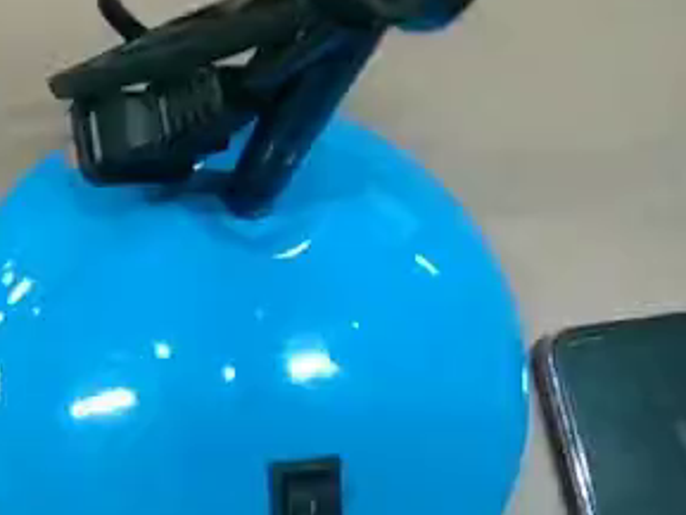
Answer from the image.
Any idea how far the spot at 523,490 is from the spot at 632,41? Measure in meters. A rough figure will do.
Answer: That's roughly 0.14 meters.
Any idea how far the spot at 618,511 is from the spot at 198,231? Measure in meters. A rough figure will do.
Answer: That's roughly 0.12 meters.
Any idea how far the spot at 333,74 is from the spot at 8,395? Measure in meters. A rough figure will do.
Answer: That's roughly 0.10 meters.
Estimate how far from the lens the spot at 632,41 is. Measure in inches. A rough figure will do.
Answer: Maybe 12 inches.
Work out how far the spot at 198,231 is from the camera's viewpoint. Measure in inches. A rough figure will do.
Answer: Approximately 9 inches.
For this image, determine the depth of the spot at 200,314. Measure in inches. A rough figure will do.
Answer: 9 inches.
